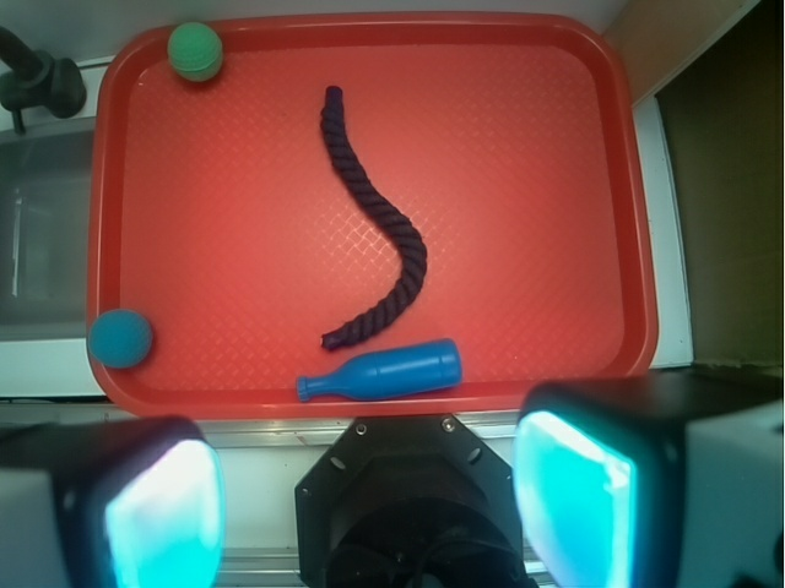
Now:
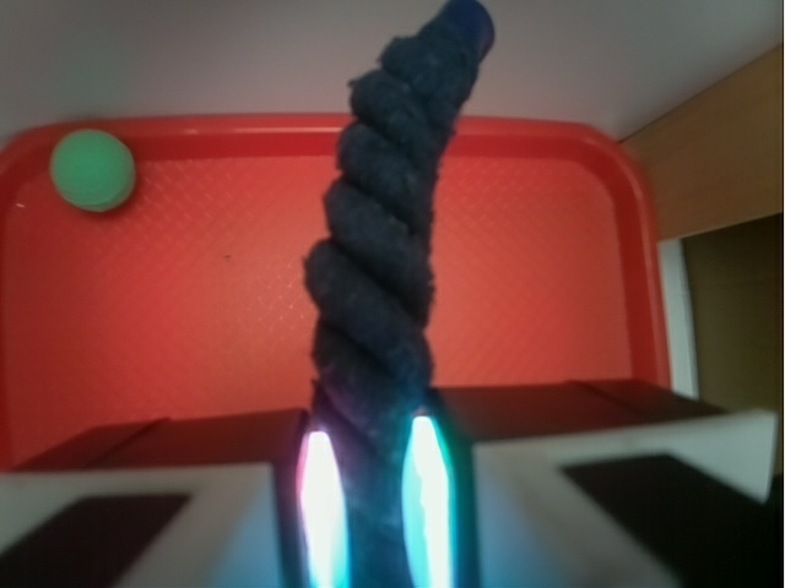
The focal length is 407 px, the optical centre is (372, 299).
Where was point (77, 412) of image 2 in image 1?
[173, 222]
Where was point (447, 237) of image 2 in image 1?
[450, 102]
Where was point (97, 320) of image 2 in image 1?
[191, 159]
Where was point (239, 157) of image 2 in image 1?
[294, 48]
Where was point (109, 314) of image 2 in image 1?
[200, 154]
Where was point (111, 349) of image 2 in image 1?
[200, 179]
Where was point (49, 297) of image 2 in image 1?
[159, 143]
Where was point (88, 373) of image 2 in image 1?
[183, 195]
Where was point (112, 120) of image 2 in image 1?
[208, 22]
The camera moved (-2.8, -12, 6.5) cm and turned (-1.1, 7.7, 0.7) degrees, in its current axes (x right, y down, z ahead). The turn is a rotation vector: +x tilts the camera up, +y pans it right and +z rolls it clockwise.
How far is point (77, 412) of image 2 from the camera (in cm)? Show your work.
In image 1: (173, 222)
Lens distortion: too large to triangulate
Depth ≈ 20.5 cm
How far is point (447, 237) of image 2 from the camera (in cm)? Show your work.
In image 1: (450, 102)
Lens distortion: small
With the camera's turn undone = (450, 102) rotated by (1.1, -7.7, -0.7) degrees = (392, 95)
Disparity in y = 95 - 237 = -142 px
Pixels from centre = 95 - 299 = -204 px
Depth = (focal length * move down - pixels from centre * move ahead) / disparity = (407 * (-12) - (-204) * 6.5) / (-142) = (-4884 - (-1326)) / (-142) = -3558 / (-142) = 25.1 cm
